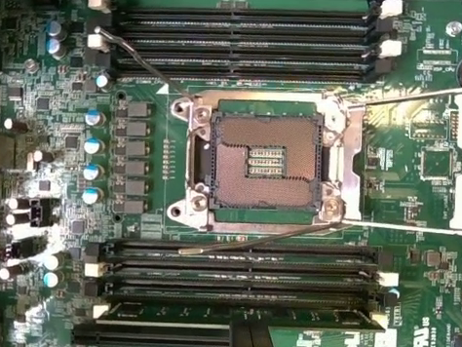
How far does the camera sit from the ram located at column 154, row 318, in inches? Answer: 7.2 in.
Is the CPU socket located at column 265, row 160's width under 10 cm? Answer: yes
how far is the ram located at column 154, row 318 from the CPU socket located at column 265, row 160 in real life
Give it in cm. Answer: Somewhere around 9.8 cm.
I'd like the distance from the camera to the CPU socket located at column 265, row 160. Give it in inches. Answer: Roughly 8.1 in from the viewpoint.
